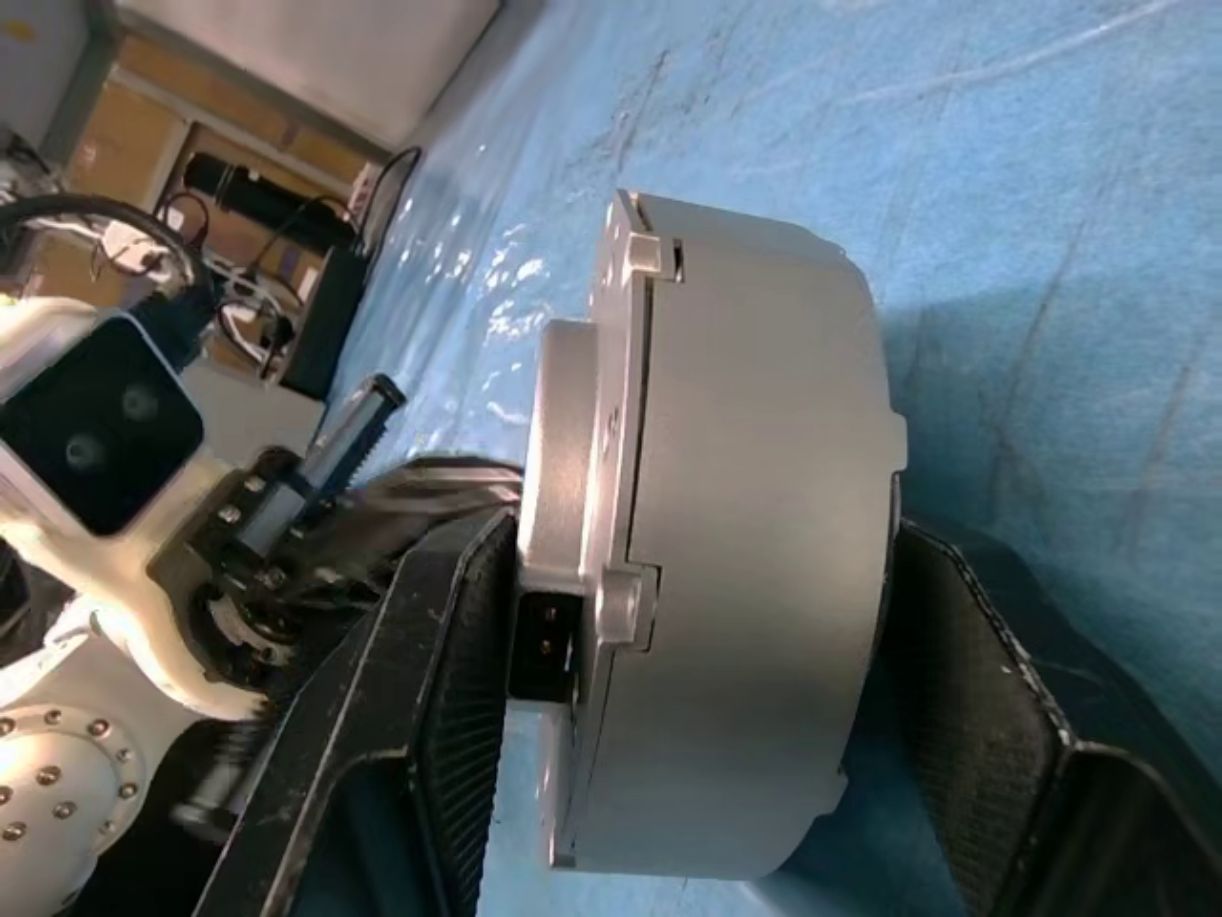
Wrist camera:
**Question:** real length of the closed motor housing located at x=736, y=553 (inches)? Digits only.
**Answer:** 3

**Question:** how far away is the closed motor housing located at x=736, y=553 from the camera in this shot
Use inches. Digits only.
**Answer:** 3

